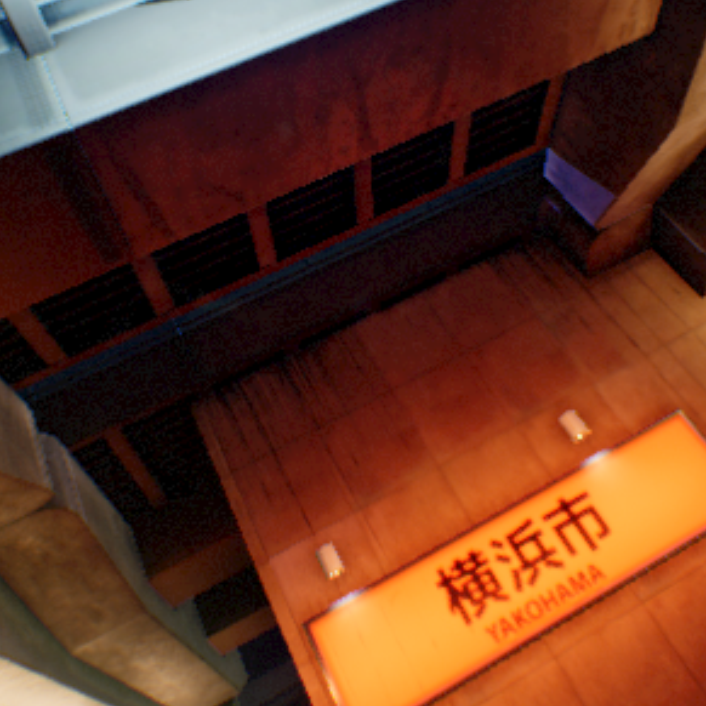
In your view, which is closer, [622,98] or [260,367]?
[622,98]

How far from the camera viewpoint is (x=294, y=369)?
14145 millimetres

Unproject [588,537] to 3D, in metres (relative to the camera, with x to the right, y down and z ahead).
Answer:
(3.43, 2.56, 12.32)

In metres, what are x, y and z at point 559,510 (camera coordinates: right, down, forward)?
(3.07, 2.23, 12.52)

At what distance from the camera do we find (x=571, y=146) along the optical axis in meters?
12.7

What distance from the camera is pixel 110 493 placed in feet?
53.3

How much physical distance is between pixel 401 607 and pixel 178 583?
677cm

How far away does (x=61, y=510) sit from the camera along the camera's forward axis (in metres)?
12.4

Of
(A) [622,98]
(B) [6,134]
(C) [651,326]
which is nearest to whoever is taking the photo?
(B) [6,134]

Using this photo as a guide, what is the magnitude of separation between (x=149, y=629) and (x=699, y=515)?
32.9ft

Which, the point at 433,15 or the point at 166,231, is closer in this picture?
the point at 433,15

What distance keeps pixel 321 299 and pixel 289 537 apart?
4.39 m

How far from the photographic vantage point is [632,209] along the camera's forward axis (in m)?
13.7

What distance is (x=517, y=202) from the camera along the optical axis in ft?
51.4

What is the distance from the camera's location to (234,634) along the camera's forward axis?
72.0 ft

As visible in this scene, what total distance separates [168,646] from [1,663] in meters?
5.62

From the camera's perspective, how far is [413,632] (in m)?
11.9

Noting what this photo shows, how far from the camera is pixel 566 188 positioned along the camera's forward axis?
13548mm

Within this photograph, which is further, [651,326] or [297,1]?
[651,326]

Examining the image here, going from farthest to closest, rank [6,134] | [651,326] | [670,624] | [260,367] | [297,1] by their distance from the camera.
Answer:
[260,367], [651,326], [670,624], [297,1], [6,134]

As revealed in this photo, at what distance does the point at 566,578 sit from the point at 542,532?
0.68 m

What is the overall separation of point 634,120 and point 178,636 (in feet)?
43.4

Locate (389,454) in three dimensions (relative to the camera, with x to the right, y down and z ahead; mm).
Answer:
(566, 1536, 13306)
